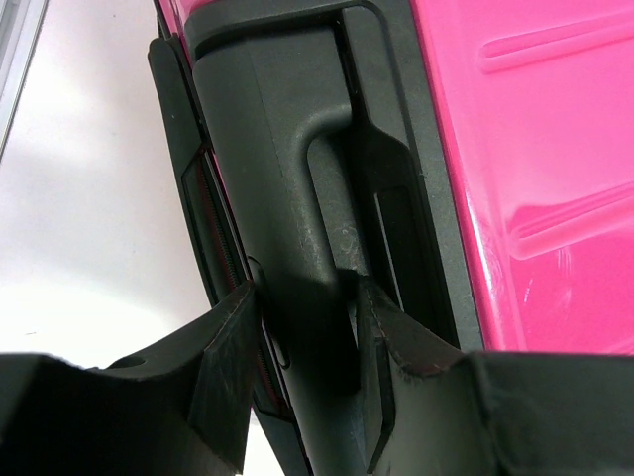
1. How far back from the lens is the spot at (165, 240)?
Somewhere near 0.317 meters.
2. Please verify whether the lens is less than 0.2 meters from the spot at (217, 82).
yes
3. Compute the norm of the vector from the black handle seen at (287, 198) to the spot at (119, 119).
Approximately 0.252 meters.
4. How far into the scene is the black handle seen at (287, 198), counting from the camera?
The black handle seen at (287, 198) sits about 0.114 meters away.
5. What's the camera depth reading for the spot at (140, 95)?
0.302 meters.
6. Work out how far the spot at (248, 376) is from the camera's viewpoint.
Maybe 0.113 meters.
7. i need the depth for the spot at (230, 119)
Estimated at 0.111 meters.
